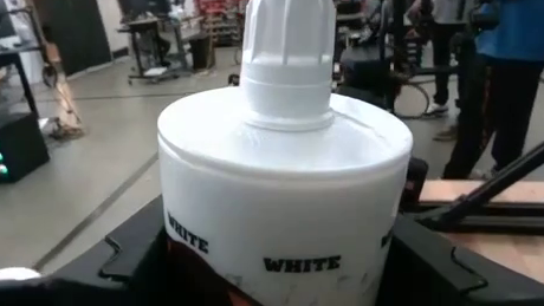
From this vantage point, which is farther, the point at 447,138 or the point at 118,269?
the point at 447,138

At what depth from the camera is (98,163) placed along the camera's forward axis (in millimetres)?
3285

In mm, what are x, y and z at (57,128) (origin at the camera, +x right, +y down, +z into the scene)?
(-2314, -267, 3953)

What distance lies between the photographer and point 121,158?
332.5cm

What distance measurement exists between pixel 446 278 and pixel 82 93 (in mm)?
6240

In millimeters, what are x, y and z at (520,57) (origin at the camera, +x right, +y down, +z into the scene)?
(1124, -435, 1799)

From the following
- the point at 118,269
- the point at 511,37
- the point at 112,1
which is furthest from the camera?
the point at 112,1

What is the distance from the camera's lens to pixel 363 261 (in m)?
0.07

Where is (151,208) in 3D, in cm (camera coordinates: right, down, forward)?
(-2.9, 1.3, 8.9)

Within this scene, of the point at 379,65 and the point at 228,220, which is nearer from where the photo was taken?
the point at 228,220

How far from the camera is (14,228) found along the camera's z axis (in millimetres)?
2405

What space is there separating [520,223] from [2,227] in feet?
9.39

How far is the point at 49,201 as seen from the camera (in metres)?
2.71

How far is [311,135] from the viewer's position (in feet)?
0.24

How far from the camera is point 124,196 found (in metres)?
2.69

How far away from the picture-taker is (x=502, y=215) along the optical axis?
0.71 meters

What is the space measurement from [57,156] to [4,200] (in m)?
0.81

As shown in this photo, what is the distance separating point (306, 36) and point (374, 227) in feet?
0.12

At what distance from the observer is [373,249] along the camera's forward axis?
0.237 ft

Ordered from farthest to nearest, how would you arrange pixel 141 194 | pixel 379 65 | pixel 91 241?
pixel 141 194 > pixel 91 241 > pixel 379 65

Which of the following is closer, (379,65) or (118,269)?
(118,269)

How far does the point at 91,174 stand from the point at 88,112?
6.881 feet

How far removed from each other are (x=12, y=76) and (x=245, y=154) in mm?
4718
